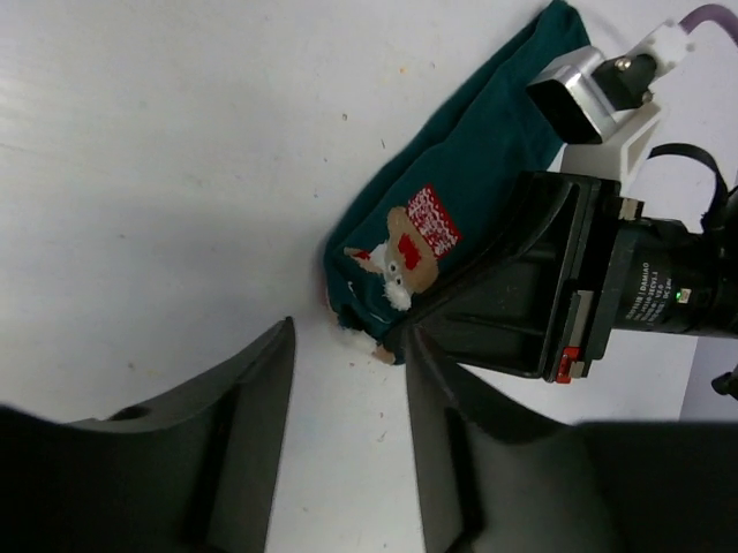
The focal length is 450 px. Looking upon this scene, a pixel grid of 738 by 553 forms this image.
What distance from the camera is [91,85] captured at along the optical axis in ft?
0.506

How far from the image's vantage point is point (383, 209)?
0.224m

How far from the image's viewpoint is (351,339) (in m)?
0.243

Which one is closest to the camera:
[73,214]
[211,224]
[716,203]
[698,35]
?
[73,214]

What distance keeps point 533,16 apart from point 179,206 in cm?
25.2

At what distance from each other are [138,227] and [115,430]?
13.0 centimetres

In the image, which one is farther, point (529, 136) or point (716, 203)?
point (529, 136)

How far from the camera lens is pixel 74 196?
0.157 m

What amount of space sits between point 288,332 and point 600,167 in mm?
180

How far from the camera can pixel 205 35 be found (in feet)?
0.568

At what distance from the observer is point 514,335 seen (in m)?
0.238

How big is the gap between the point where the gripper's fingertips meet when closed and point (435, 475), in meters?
0.075

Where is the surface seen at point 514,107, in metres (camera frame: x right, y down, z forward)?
(0.090, -0.105, 0.274)

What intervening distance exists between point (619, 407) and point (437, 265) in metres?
0.356

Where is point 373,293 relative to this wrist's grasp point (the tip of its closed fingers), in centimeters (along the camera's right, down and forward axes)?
(0.9, -1.1, 8.0)

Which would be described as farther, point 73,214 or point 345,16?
point 345,16

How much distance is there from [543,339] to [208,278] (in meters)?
0.163

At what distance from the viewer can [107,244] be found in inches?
6.53

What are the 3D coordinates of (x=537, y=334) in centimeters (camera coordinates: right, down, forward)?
(8.7, 2.8, 22.9)

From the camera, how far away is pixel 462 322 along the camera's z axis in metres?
0.235

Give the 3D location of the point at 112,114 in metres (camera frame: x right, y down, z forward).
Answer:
(-0.091, -0.059, 0.159)

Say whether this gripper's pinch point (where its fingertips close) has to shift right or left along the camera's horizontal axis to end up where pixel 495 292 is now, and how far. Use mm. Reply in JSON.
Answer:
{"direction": "right", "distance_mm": 72}

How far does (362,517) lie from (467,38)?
0.290m

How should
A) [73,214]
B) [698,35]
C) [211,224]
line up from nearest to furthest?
[73,214], [211,224], [698,35]

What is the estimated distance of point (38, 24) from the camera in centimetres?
14.3

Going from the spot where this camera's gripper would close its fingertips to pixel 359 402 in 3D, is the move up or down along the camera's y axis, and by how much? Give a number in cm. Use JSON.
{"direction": "down", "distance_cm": 5.2}

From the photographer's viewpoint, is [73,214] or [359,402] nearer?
[73,214]
